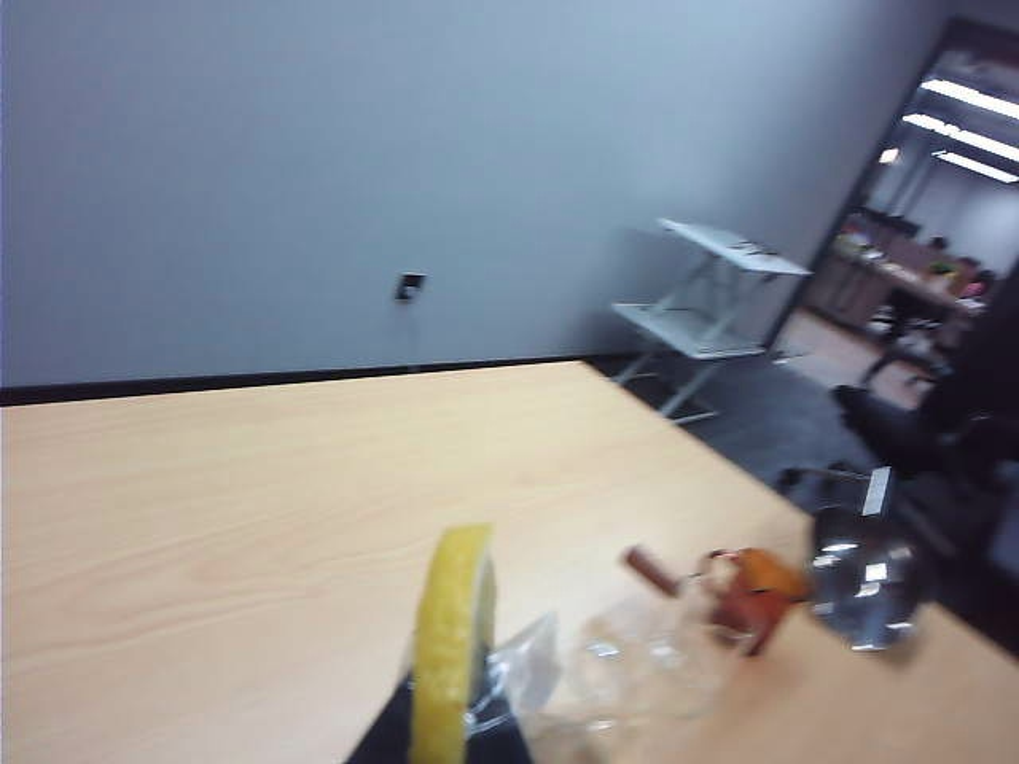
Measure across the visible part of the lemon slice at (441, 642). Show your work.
Real size ~ 1.0 cm
Opposite edges: (411, 640), (489, 647)
Size in the image = sqrt((489 - 411)**2 + (647 - 640)**2) = 78 px
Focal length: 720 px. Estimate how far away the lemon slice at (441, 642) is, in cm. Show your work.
Depth = focal length * real size / size in the image = 720 * 1.0 / 78 = 9.2 cm
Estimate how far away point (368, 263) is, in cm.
209.1
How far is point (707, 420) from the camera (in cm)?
317.0
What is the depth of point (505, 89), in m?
2.098
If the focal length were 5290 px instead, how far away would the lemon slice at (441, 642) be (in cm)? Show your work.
Depth = focal length * real size / size in the image = 5290 * 1.0 / 78 = 67.8 cm
